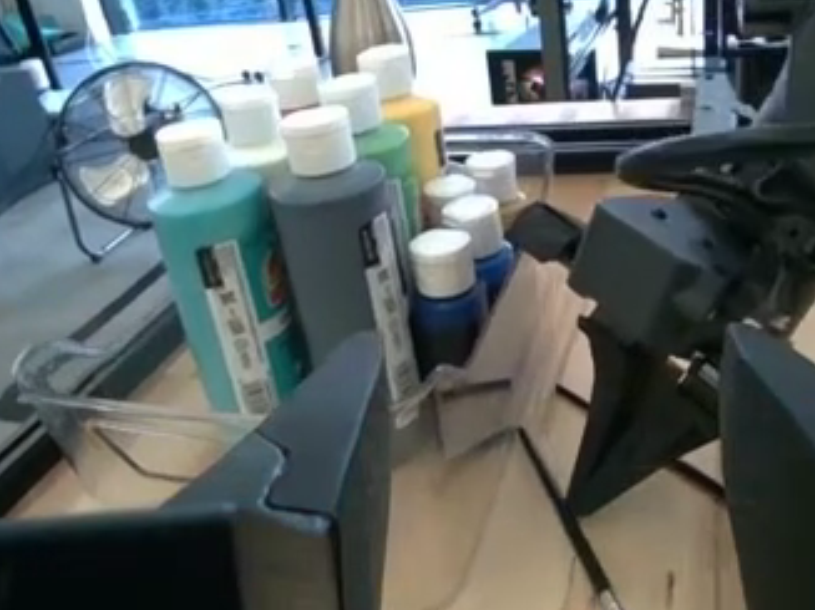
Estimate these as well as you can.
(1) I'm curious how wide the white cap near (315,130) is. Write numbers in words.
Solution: Twenty-four millimetres
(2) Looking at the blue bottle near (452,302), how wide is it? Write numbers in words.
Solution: Thirty-one millimetres
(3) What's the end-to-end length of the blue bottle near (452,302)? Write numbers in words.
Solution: Fifty-nine millimetres
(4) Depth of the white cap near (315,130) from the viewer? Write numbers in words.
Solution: Three hundred fourteen millimetres
